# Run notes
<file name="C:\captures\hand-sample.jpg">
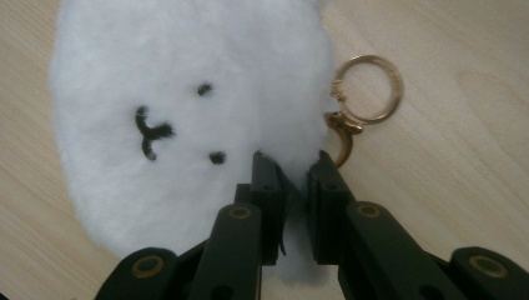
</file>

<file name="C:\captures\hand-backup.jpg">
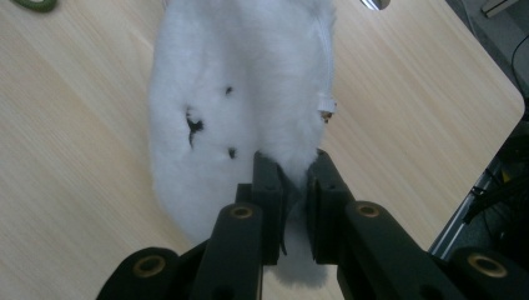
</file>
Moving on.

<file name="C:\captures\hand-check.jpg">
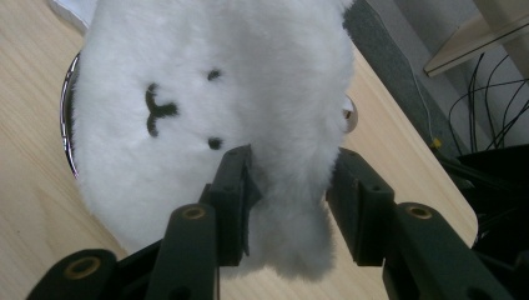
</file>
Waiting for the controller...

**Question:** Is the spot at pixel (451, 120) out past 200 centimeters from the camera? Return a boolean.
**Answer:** False

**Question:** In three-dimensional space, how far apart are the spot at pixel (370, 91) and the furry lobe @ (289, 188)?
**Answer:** 26.6 centimeters.

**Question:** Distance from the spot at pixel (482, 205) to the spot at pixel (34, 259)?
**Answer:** 137.6 centimeters.

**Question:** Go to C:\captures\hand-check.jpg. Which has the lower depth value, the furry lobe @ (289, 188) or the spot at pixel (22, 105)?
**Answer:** The furry lobe @ (289, 188).

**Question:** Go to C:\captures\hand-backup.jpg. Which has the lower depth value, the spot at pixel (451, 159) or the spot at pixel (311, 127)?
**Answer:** The spot at pixel (311, 127).

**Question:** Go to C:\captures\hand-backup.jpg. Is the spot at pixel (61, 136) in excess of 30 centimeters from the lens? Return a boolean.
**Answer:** False

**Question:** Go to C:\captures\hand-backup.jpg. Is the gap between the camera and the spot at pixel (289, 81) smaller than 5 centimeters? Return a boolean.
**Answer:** False

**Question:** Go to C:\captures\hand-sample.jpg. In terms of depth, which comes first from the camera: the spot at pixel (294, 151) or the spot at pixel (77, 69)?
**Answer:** The spot at pixel (294, 151).

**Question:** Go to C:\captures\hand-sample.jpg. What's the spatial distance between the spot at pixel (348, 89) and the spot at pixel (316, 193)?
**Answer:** 8.1 centimeters.

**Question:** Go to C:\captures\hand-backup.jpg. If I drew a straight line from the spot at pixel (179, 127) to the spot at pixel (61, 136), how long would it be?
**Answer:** 14.2 centimeters.

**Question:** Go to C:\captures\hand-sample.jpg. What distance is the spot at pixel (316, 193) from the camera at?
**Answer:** 8.2 centimeters.

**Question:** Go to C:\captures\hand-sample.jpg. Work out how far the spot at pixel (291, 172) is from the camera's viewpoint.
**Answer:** 9.5 centimeters.

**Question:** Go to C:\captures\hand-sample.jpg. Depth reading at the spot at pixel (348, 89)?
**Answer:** 14.2 centimeters.

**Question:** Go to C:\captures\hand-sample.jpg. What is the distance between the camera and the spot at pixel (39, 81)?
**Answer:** 15.4 centimeters.

